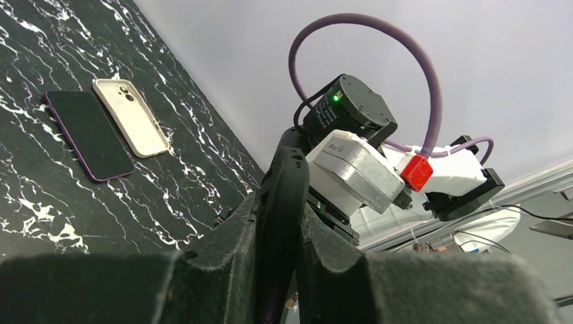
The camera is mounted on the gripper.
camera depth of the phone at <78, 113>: 42.2 centimetres
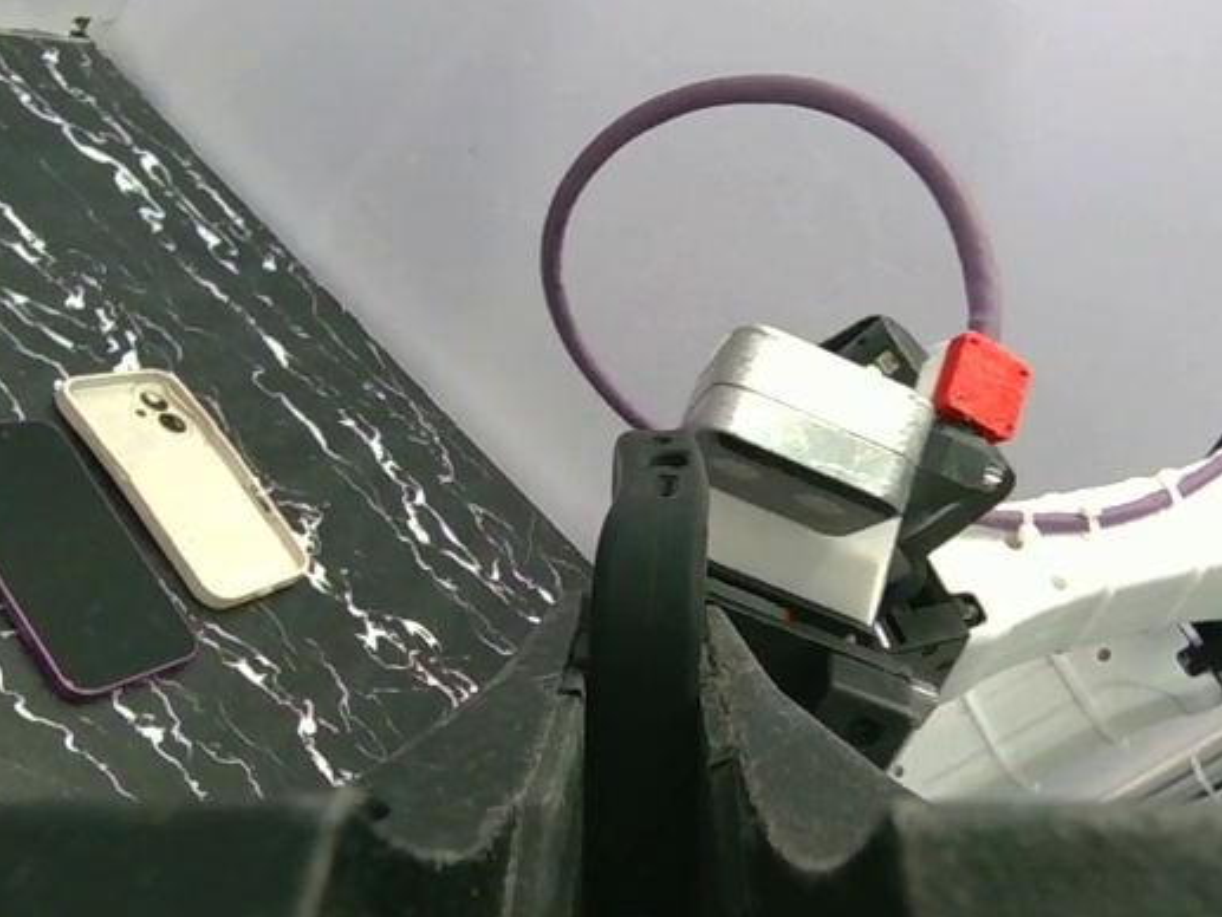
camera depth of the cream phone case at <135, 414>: 56.2 centimetres
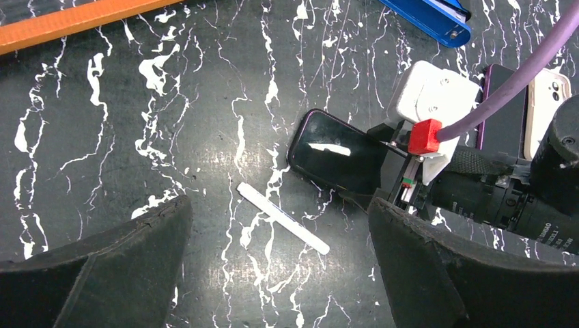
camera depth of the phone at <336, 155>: 34.0 centimetres
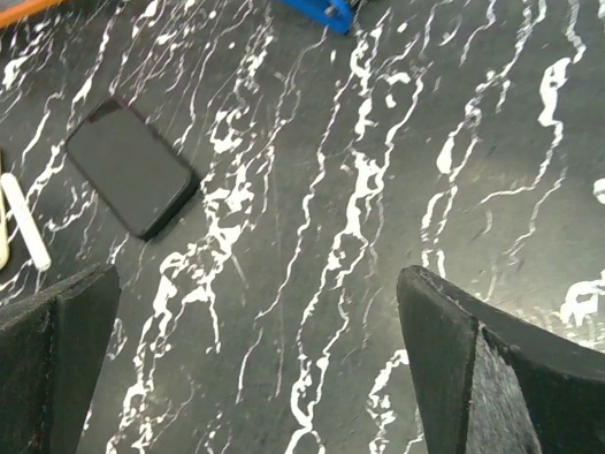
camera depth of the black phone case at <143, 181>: 42.7 centimetres
